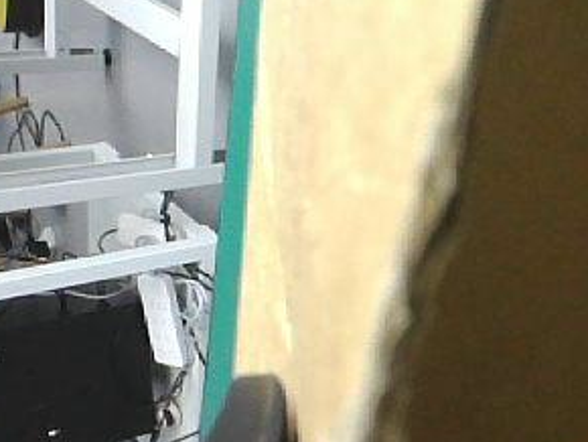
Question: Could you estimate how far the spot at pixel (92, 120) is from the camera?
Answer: 10.9 feet

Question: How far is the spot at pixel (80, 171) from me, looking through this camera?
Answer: 7.6 feet

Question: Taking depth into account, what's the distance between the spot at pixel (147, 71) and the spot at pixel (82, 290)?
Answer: 2.3 feet

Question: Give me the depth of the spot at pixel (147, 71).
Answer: 9.4 feet

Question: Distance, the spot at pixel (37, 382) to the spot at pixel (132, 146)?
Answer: 2.8 feet

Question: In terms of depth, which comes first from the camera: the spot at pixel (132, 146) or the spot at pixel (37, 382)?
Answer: The spot at pixel (37, 382)

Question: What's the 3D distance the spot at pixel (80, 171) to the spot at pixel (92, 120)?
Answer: 3.4 feet

